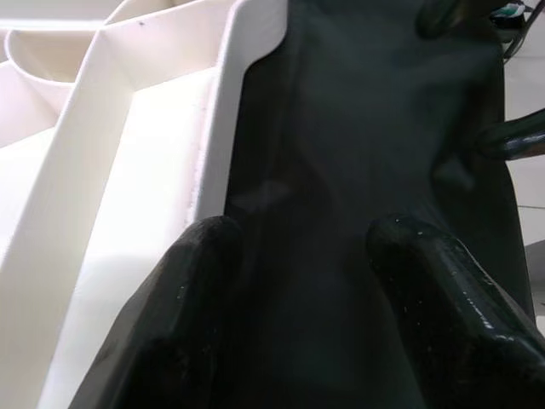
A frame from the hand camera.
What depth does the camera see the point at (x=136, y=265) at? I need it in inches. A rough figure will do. Estimated at 5 in.
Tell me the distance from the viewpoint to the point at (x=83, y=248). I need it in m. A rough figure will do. Estimated at 0.12 m.
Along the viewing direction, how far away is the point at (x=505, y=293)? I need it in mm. Looks like 62 mm.
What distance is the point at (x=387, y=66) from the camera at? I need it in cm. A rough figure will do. The point at (x=387, y=66) sits about 16 cm away.
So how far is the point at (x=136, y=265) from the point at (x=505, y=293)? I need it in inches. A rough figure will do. The distance is about 4 in.
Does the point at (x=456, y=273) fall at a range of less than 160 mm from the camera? yes
